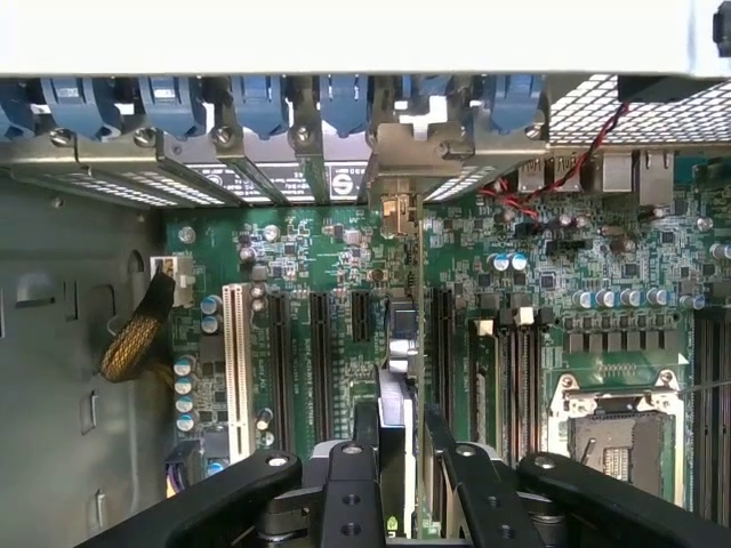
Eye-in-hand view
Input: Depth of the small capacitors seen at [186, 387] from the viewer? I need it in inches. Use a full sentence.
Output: Looking through the camera, the small capacitors seen at [186, 387] is about 8.6 in away.
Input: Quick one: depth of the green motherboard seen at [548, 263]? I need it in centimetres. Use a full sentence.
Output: Looking through the camera, the green motherboard seen at [548, 263] is about 23.3 cm away.
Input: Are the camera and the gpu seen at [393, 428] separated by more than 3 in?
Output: yes
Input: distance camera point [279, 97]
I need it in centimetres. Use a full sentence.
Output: Measured from the camera, point [279, 97] is 10.2 cm away.
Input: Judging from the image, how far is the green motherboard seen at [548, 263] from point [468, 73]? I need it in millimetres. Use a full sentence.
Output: Taking depth into account, the green motherboard seen at [548, 263] and point [468, 73] are 176 mm apart.
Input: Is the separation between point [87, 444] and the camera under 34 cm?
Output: yes
